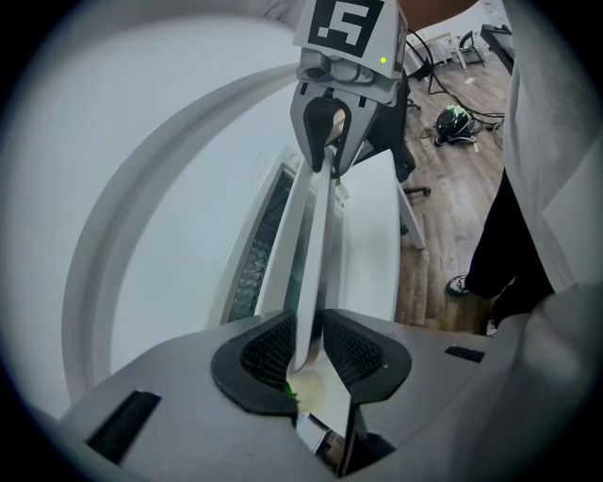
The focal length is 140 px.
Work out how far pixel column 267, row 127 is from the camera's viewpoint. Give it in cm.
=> 81.8
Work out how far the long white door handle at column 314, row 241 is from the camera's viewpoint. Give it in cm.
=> 13.5
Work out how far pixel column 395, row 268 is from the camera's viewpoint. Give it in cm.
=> 25.4
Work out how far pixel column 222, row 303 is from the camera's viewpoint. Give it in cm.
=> 13.6
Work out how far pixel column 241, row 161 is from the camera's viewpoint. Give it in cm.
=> 68.3
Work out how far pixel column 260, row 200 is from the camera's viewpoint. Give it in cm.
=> 20.5
